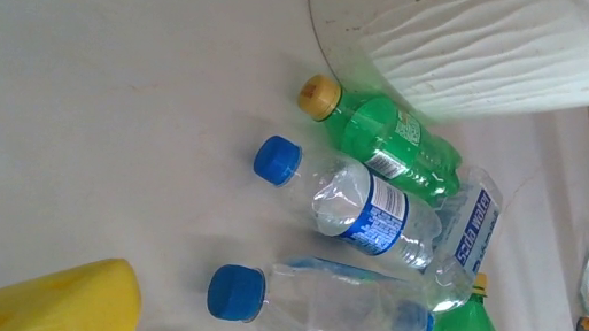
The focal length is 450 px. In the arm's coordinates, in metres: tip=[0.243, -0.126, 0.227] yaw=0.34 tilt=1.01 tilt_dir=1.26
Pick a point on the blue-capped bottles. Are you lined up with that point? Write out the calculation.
Blue-capped bottles: pixel (355, 206)
Going straight down, the gripper lands at: (88, 263)
Offset right in the image ~ 0.146 m
Offset up in the image ~ 0.034 m
Image right, in the arm's axes = (cos(yaw), sin(yaw)) = (cos(0.34), sin(0.34)) = (0.943, 0.333)
Image up, in the arm's axes = (-sin(yaw), cos(yaw)) = (-0.333, 0.943)
Move = offset right * image right + offset up * image up = 0.146 * (0.943, 0.333) + 0.034 * (-0.333, 0.943) = (0.126, 0.081) m
Target = tip + move = (0.243, -0.126) + (0.126, 0.081) = (0.369, -0.045) m
Distance to move = sqrt(0.126**2 + 0.081**2) = 0.150 m
Lined up (within 0.02 m)? 0.150 >= 0.02, so no
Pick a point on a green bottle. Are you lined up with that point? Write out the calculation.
Green bottle: pixel (389, 137)
Going straight down, the gripper lands at: (88, 263)
Offset right in the image ~ 0.175 m
Offset up in the image ~ 0.087 m
Image right, in the arm's axes = (cos(yaw), sin(yaw)) = (cos(0.34), sin(0.34)) = (0.943, 0.333)
Image up, in the arm's axes = (-sin(yaw), cos(yaw)) = (-0.333, 0.943)
Move = offset right * image right + offset up * image up = 0.175 * (0.943, 0.333) + 0.087 * (-0.333, 0.943) = (0.136, 0.140) m
Target = tip + move = (0.243, -0.126) + (0.136, 0.140) = (0.379, 0.014) m
Distance to move = sqrt(0.136**2 + 0.140**2) = 0.195 m
Lined up (within 0.02 m)? 0.195 >= 0.02, so no
